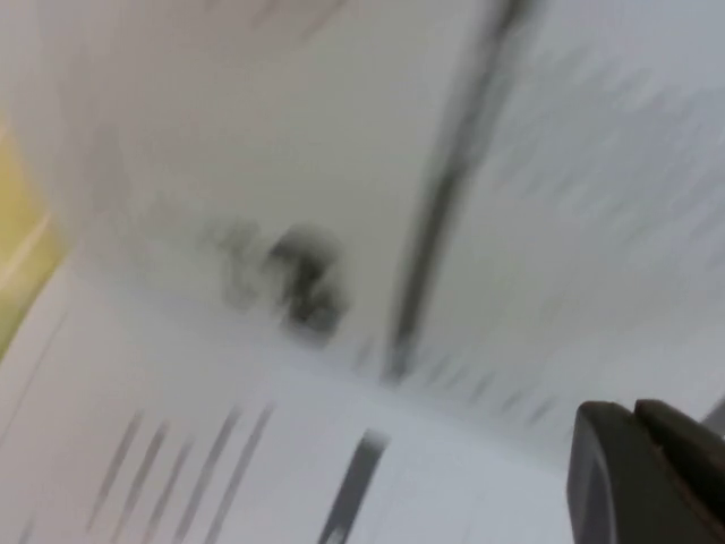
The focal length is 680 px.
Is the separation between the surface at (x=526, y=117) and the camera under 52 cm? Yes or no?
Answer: yes
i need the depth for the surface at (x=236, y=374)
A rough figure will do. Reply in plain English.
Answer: I'd say 26 cm.
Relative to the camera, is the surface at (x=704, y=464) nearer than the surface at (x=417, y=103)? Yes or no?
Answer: yes
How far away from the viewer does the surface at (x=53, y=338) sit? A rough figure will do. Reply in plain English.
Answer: Its depth is about 27 cm.
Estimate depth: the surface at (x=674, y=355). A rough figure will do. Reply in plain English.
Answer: I'd say 25 cm.
